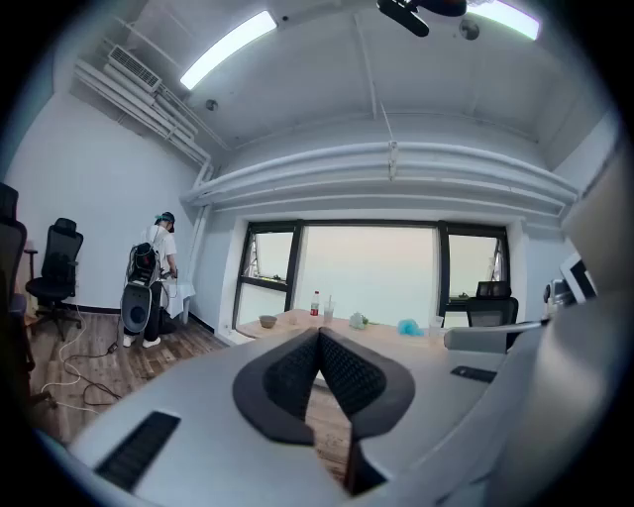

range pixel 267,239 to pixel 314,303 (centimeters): 145
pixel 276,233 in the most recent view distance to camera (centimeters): 210
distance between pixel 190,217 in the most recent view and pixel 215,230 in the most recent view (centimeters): 58
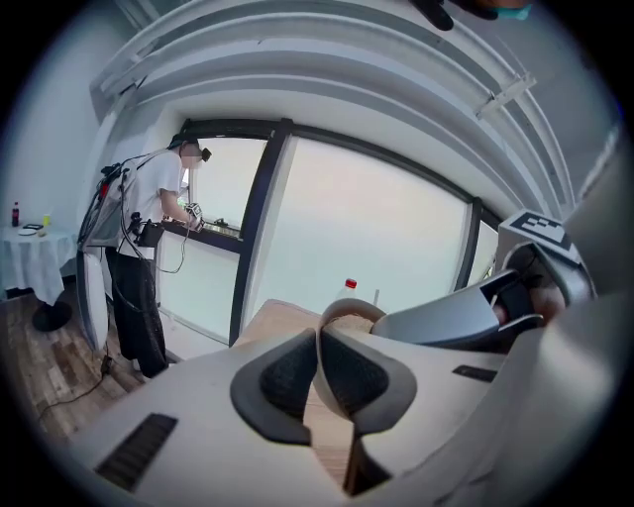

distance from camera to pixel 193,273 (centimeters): 93
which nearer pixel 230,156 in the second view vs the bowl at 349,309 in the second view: bowl at 349,309 in the second view
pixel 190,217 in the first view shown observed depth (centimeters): 209
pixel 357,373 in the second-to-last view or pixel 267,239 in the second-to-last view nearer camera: pixel 357,373 in the second-to-last view
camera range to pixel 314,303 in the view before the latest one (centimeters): 111
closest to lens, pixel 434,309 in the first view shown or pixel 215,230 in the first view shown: pixel 434,309 in the first view shown
